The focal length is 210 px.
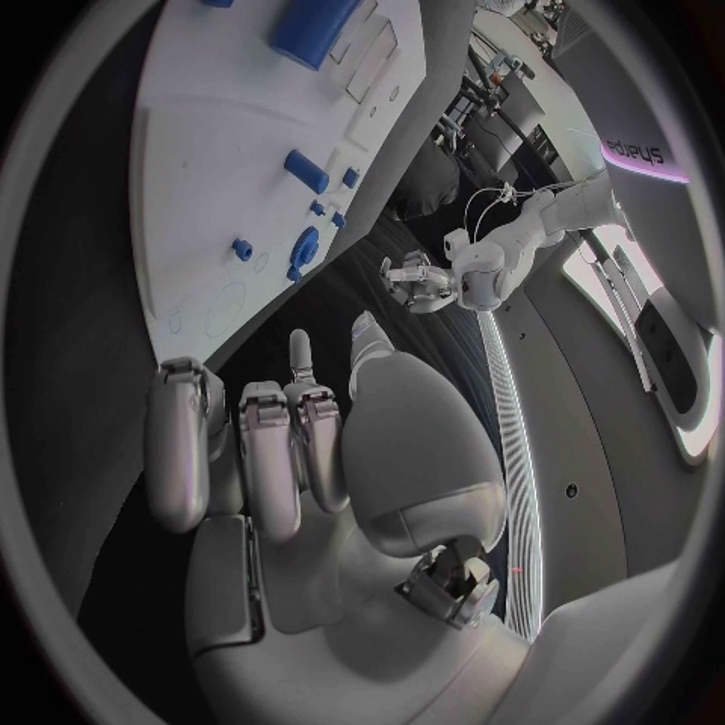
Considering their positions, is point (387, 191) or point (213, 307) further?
point (387, 191)

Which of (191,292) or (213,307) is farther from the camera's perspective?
(213,307)

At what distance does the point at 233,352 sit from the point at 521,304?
2779 millimetres

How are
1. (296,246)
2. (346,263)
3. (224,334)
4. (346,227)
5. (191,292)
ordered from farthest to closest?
1. (346,263)
2. (346,227)
3. (296,246)
4. (224,334)
5. (191,292)

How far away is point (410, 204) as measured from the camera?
4.189ft

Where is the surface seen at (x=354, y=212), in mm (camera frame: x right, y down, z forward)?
(-7, -297, 451)

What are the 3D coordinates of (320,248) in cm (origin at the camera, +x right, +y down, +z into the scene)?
(-7.3, -18.5, 38.4)

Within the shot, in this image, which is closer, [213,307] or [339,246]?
[213,307]

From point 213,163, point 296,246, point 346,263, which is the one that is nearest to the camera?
point 213,163

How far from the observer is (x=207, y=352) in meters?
0.204

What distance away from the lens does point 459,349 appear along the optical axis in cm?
157.8

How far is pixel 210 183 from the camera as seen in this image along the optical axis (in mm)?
82

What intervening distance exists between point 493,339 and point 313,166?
2.590 m

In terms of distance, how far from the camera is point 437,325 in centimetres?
149.6

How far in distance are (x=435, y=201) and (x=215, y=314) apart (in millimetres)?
1516

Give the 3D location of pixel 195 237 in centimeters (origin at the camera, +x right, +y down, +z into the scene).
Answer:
(-10.2, -6.3, 9.5)

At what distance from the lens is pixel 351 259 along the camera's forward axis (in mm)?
1118

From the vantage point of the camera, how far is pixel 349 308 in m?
0.912

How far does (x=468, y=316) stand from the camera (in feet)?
7.759

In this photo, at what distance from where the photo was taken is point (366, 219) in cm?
60.9

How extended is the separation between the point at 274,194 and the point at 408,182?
1.368 m

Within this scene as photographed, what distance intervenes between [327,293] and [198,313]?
73.4 cm

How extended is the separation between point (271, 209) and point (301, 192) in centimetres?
5.5
